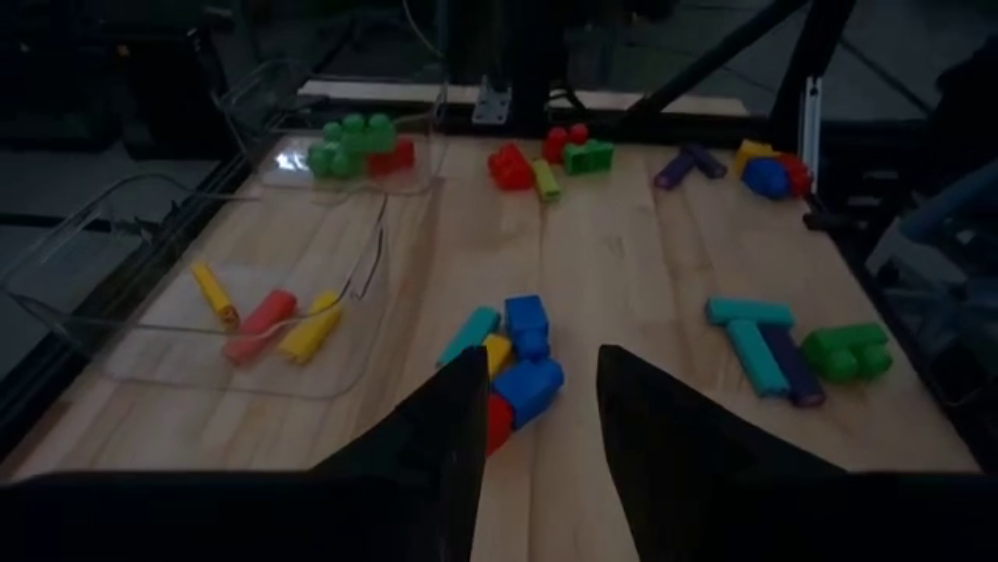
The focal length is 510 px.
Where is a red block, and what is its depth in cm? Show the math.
Location: (501, 411)
Edges: (499, 446), (501, 397)
Apparent span = √((501 − 499)² + (446 − 397)²) = 49 px
Actual span ≈ 3.5 cm
Distance from the camera = focal length × actual span ÷ apparent span = 510 × 3.5 ÷ 49 = 36.4 cm
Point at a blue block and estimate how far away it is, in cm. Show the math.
Location: (527, 384)
Edges: (517, 364), (545, 409)
Apparent span = √((545 − 517)² + (409 − 364)²) = 53 px
Actual span ≈ 4.1 cm
Distance from the camera = focal length × actual span ÷ apparent span = 510 × 4.1 ÷ 53 = 39.5 cm
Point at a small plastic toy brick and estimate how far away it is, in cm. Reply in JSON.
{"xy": [303, 341], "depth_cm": 43.4}
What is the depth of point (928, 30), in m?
3.736
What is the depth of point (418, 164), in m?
0.683
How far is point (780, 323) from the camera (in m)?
0.465
